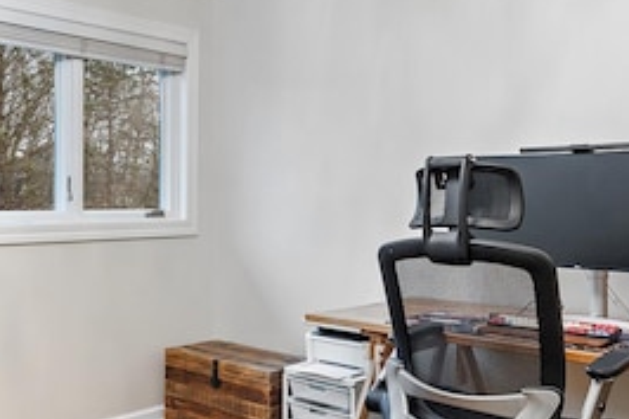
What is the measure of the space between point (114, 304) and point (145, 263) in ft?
0.90

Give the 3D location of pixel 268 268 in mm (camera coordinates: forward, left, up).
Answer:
(3929, 251, -306)

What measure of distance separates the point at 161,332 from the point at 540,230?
200cm

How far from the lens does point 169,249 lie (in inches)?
155

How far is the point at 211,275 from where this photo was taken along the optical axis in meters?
4.17

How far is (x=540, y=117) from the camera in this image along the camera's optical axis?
3.10 metres

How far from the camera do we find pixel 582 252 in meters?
2.66

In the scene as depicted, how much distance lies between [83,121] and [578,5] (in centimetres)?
215

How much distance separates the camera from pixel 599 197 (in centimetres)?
265

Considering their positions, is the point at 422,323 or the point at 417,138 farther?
the point at 417,138

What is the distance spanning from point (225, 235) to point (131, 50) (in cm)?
109

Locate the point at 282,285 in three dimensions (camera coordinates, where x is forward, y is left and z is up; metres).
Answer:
(3.87, 0.18, -0.39)

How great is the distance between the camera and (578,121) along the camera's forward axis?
119 inches

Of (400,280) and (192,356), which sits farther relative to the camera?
(192,356)

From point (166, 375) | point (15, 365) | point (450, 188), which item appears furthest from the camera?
point (166, 375)

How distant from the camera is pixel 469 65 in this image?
3269 mm

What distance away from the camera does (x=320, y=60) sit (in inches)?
147

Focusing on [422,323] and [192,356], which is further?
[192,356]

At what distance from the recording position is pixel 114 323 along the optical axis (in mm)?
3637

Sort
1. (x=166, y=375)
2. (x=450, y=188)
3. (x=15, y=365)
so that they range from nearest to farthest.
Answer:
(x=450, y=188)
(x=15, y=365)
(x=166, y=375)

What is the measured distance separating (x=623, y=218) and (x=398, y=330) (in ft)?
2.94

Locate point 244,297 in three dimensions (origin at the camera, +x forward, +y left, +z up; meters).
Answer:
(4.03, 0.38, -0.47)

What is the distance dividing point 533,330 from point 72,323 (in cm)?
224
